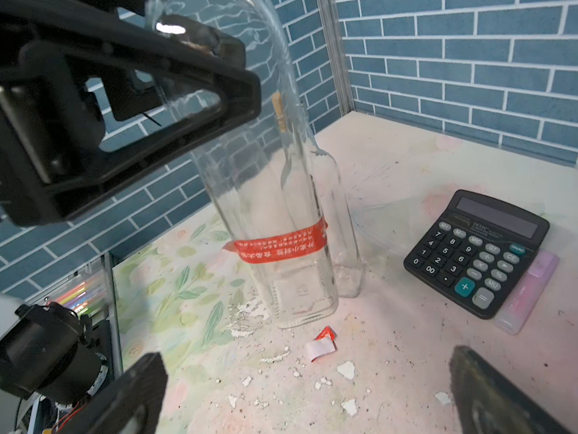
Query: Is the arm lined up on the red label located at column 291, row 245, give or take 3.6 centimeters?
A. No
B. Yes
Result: B.
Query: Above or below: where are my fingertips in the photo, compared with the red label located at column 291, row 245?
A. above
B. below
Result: B.
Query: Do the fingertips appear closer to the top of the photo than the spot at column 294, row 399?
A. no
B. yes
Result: B.
